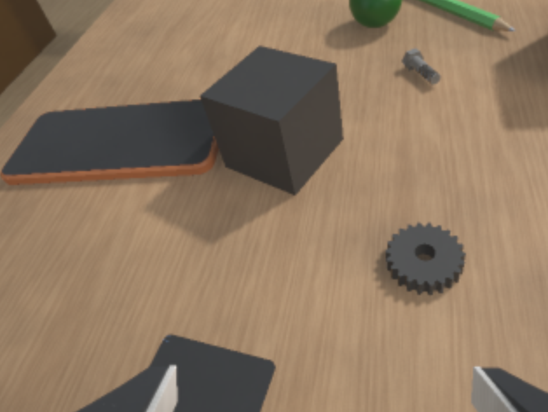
the bolt at pixel (419,67) ↔ the gear at pixel (424,271) distance: 0.158 m.
proximity winner the bolt at pixel (419,67) vs the spot at pixel (171,348): The spot at pixel (171,348).
d(the phone at pixel (114,144), the spot at pixel (171,348)): 0.152 m.
more distant: the cube at pixel (276,117) or the pencil at pixel (454,6): The pencil.
